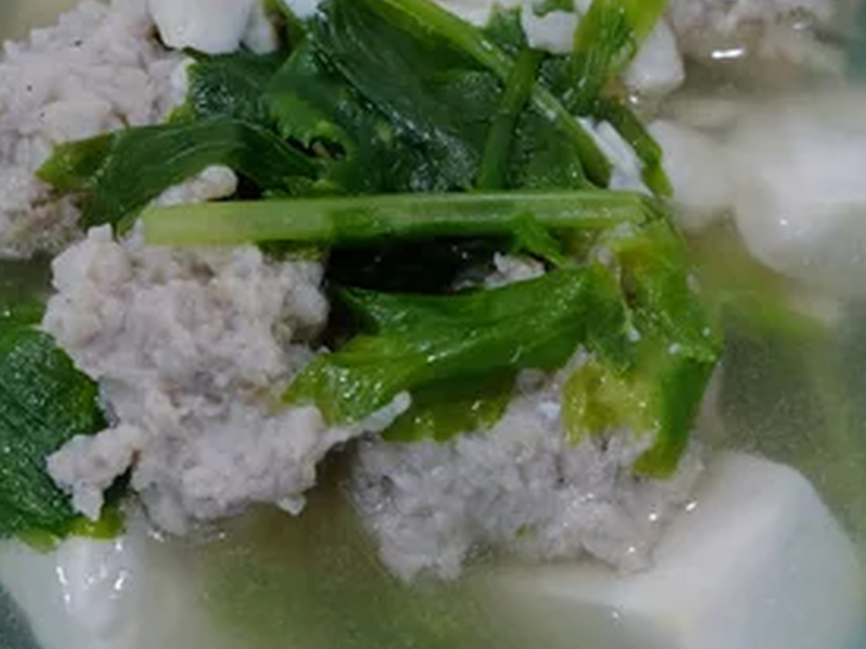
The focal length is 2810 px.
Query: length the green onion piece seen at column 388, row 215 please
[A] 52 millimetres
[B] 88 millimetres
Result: [A] 52 millimetres
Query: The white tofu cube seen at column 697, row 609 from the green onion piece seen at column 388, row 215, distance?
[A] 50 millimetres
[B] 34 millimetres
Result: [A] 50 millimetres
